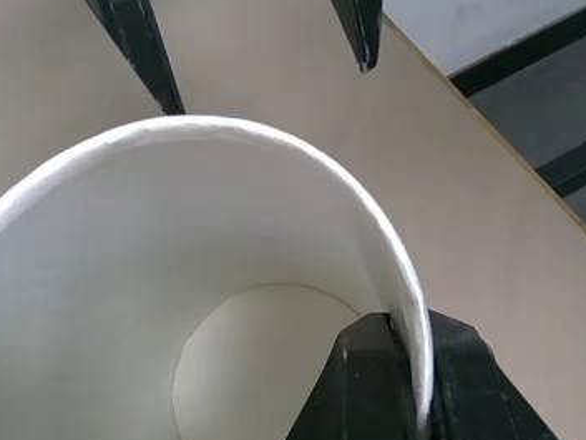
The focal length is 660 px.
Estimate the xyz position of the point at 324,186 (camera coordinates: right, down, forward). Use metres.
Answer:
(0.004, -0.004, 0.078)

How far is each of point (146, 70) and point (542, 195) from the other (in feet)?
0.738

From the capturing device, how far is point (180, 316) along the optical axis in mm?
133

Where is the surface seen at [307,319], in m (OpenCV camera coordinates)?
(0.003, 0.021, 0.135)

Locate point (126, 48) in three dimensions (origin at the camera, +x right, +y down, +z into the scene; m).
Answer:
(-0.033, -0.034, 0.135)

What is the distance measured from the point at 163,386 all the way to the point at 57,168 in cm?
7.0

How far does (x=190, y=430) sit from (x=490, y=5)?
107.1 centimetres

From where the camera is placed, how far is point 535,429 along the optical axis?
62 mm

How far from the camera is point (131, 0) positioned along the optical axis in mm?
138

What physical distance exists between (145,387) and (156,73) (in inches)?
2.47

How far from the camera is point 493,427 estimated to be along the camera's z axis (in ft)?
0.204

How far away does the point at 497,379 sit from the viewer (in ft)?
0.222

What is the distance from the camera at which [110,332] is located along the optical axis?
0.381ft

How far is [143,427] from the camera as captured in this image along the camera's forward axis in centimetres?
12.7

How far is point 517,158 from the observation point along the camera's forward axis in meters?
0.319

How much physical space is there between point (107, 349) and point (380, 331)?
0.059 metres

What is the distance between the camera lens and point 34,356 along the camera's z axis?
0.096 m
